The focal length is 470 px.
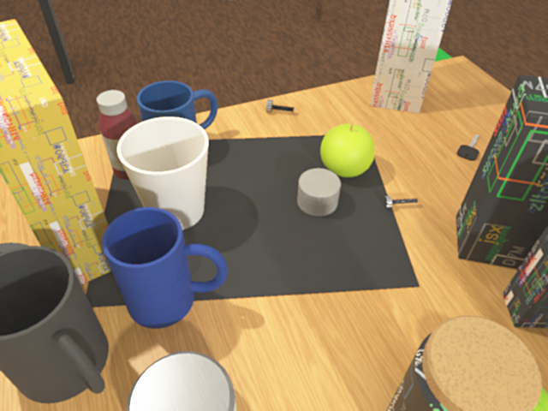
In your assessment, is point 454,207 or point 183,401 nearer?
point 183,401

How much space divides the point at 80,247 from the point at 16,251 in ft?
0.258

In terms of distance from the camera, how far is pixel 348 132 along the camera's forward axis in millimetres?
561

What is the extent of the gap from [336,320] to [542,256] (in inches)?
7.60

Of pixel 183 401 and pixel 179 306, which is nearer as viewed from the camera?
pixel 183 401

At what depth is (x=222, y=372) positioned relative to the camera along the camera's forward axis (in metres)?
0.385

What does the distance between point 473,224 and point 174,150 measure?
1.088 ft

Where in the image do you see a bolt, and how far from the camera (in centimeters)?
(272, 106), 68.3 centimeters

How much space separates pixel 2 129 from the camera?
0.336m

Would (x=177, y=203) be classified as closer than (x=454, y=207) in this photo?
Yes

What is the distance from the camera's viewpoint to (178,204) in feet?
1.617

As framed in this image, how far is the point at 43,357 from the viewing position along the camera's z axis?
1.141 feet

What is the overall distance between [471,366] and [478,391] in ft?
0.051

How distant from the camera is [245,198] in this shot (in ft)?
1.865

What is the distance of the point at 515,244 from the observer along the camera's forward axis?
0.478 m

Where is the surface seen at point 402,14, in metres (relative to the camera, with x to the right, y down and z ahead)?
(0.164, -0.245, 0.601)

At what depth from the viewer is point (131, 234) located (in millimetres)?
433

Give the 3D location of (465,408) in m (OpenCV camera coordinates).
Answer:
(0.108, 0.115, 0.265)
